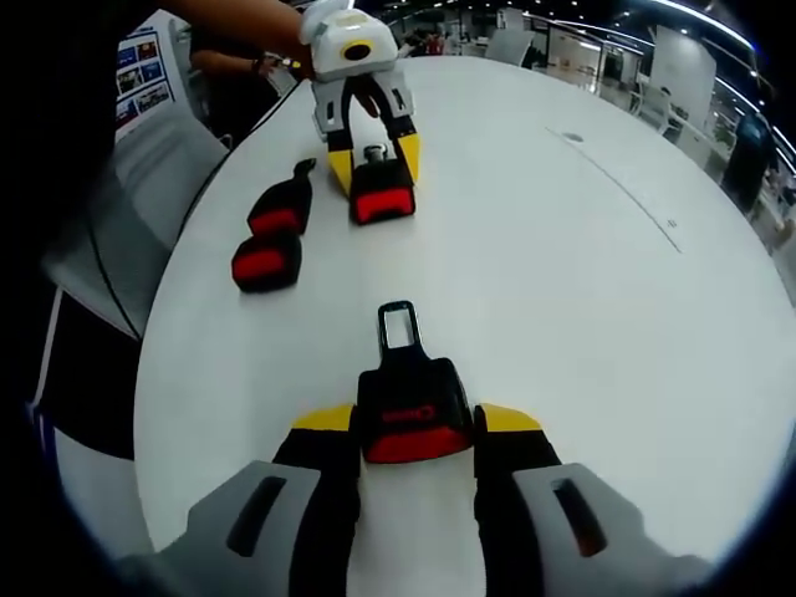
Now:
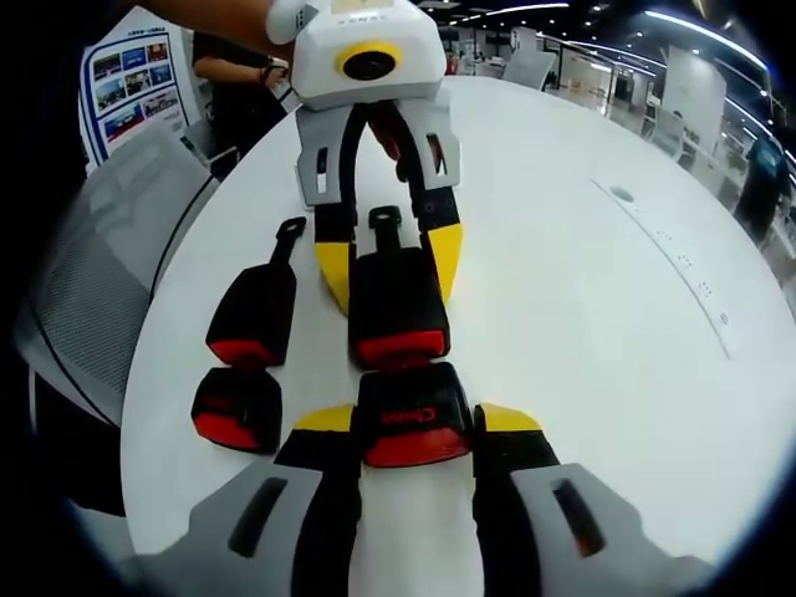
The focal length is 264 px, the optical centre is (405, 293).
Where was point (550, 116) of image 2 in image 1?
[523, 87]
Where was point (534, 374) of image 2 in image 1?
[480, 227]
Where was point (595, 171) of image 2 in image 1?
[552, 124]
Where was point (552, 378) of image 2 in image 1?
[495, 230]
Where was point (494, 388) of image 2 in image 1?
[450, 233]
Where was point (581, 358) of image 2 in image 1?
[518, 221]
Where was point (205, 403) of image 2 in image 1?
[247, 248]
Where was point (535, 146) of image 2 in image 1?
[501, 108]
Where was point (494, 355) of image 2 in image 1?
[450, 216]
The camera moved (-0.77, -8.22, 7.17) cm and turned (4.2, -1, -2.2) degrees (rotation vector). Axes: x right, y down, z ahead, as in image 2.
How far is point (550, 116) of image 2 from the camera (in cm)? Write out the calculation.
Same point in image 1: (523, 87)
Lens distortion: too large to triangulate
Depth ≈ 51.5 cm
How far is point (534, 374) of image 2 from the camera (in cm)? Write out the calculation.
Same point in image 1: (480, 227)
Lens distortion: too large to triangulate
Depth ≈ 13.2 cm
